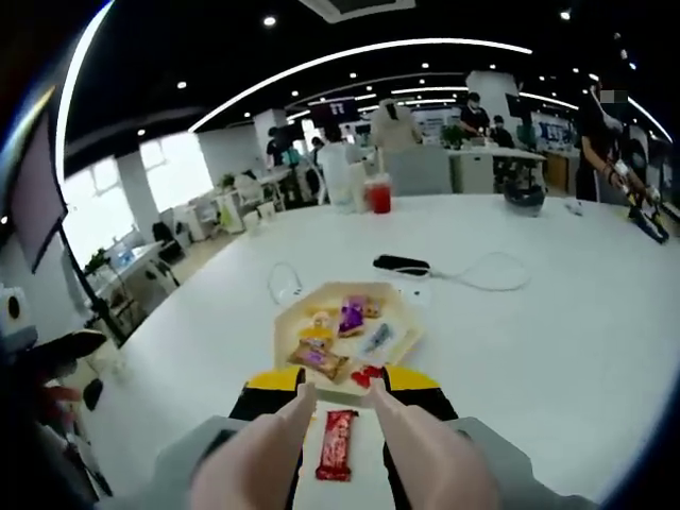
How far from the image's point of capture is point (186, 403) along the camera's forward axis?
0.240 meters

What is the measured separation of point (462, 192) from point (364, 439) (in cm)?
269.7

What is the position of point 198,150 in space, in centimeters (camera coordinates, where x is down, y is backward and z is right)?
(-279.9, -417.6, -358.9)

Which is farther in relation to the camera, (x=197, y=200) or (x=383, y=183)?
(x=197, y=200)

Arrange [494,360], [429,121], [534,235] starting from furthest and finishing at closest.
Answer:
[429,121]
[534,235]
[494,360]

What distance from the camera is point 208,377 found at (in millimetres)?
286

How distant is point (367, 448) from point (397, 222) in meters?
0.583

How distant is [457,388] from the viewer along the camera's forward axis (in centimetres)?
20.9

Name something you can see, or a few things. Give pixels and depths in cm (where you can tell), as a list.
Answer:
- tray (289, 327): 34.0 cm
- red wrapped bar (336, 443): 17.6 cm
- white cable (491, 278)

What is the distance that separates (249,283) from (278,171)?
12.590 feet

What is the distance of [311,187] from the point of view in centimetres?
401.9

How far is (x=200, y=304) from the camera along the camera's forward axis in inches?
19.20

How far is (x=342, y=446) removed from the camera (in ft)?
0.563

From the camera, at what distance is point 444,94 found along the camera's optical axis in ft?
14.672

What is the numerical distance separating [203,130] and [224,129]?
69.5cm

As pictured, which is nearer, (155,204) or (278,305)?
(278,305)

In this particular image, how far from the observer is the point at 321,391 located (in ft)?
0.822

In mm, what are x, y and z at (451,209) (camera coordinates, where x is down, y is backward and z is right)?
(-175, -656, 346)
